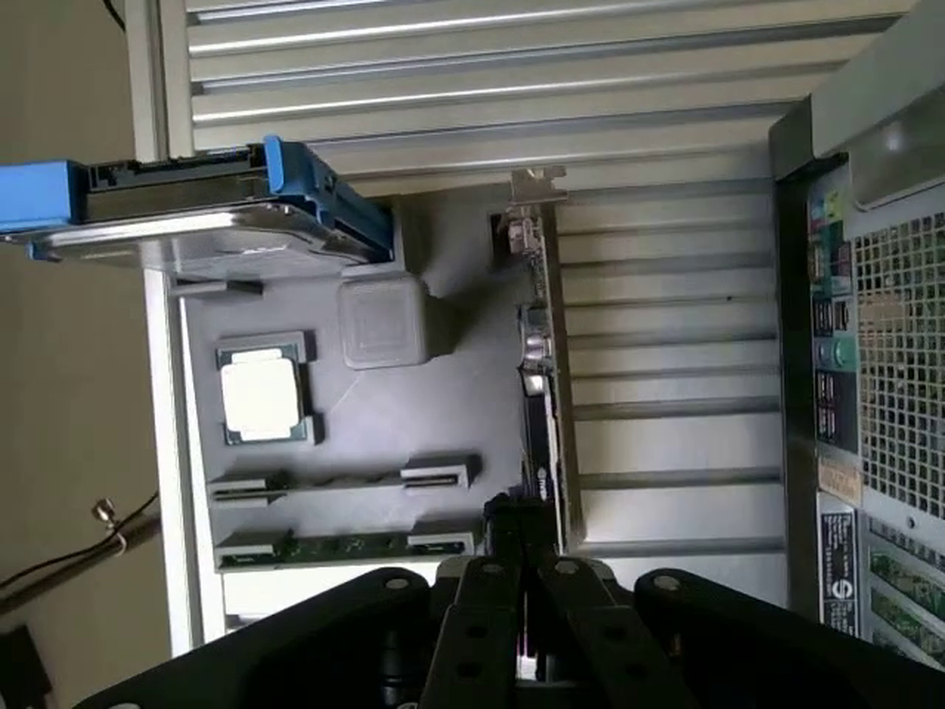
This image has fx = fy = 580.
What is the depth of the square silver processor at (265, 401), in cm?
32.3
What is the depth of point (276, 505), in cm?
33.5
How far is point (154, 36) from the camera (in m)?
0.346
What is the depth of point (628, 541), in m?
0.327
